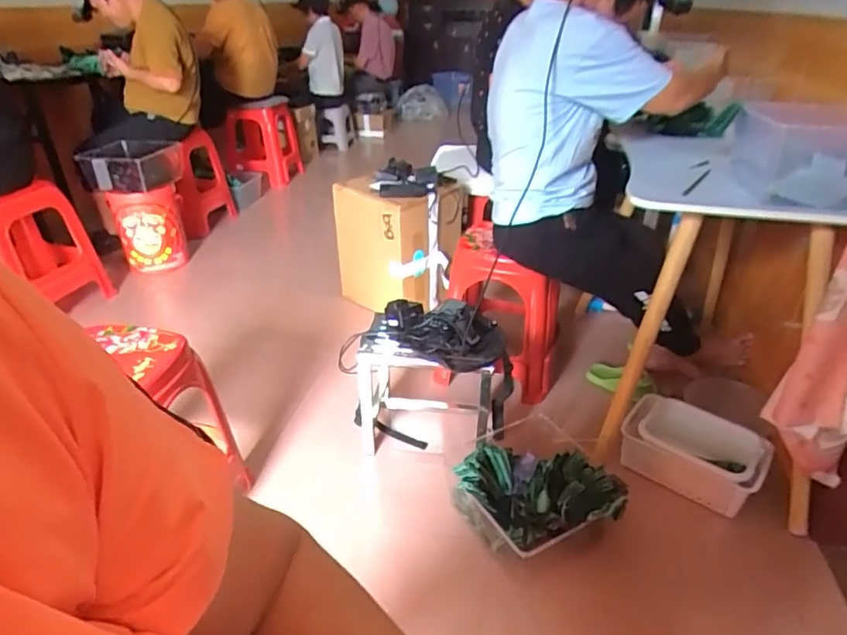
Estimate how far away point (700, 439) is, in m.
1.30
